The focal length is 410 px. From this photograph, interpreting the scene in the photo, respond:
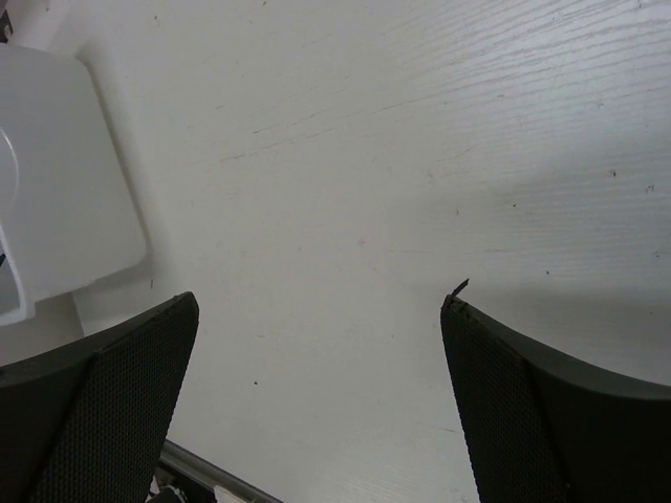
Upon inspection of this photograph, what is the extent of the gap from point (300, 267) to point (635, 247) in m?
0.23

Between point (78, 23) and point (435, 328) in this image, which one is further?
point (78, 23)

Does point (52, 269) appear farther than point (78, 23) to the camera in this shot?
No

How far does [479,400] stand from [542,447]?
0.107 ft

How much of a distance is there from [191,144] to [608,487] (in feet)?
1.36

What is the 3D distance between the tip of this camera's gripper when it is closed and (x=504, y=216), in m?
0.14

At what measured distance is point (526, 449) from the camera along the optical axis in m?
0.08

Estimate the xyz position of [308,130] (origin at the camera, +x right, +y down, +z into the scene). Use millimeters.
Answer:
(-20, -95, 306)

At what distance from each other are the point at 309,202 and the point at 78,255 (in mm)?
292

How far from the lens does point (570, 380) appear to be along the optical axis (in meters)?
0.07

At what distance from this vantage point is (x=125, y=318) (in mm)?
631

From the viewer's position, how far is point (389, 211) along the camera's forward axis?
279 millimetres

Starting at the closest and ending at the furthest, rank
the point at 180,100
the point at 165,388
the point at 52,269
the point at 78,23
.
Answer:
the point at 165,388 → the point at 180,100 → the point at 52,269 → the point at 78,23

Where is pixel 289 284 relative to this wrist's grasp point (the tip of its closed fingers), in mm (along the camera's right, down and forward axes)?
(-34, 7, 214)

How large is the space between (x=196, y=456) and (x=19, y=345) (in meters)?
0.42

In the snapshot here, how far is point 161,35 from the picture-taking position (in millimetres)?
390

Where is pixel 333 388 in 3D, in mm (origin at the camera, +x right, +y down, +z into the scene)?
(-2, 115, 362)

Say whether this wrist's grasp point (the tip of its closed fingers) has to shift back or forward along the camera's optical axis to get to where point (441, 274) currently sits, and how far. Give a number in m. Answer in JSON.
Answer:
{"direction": "forward", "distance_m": 0.116}

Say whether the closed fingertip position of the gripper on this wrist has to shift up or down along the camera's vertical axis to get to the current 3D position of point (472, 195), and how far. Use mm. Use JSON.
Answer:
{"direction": "up", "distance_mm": 53}

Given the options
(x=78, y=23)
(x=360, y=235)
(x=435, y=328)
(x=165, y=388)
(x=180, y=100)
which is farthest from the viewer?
(x=78, y=23)

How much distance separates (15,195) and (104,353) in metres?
0.41

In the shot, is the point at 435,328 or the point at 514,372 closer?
the point at 514,372

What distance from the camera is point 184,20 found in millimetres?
363

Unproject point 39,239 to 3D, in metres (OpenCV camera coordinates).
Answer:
(-0.301, -0.019, 0.412)

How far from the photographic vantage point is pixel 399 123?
25.7cm

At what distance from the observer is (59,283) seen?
1.407 feet

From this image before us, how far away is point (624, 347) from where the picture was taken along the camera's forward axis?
0.685 feet
